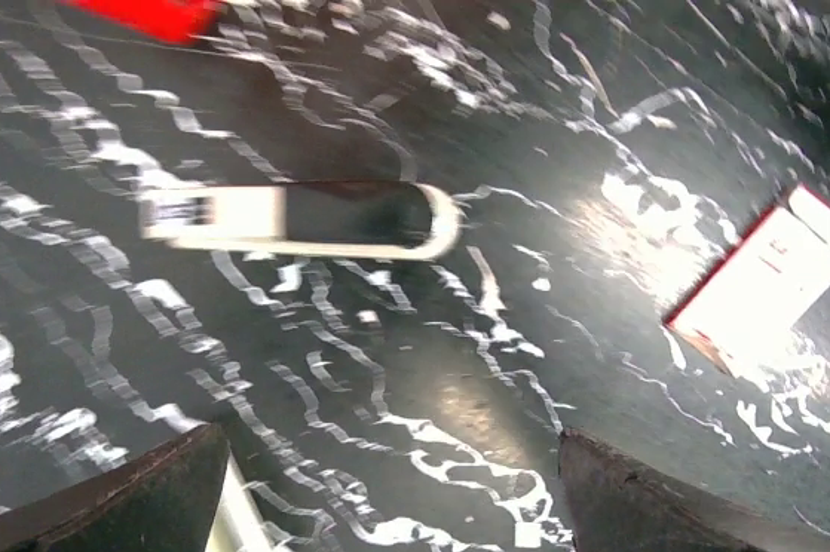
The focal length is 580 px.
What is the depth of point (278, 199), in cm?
25.3
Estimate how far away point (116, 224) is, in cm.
32.6
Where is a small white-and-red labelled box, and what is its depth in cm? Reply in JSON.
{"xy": [772, 284], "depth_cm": 25.7}
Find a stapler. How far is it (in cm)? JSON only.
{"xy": [351, 221], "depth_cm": 24.1}
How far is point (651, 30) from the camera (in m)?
0.259
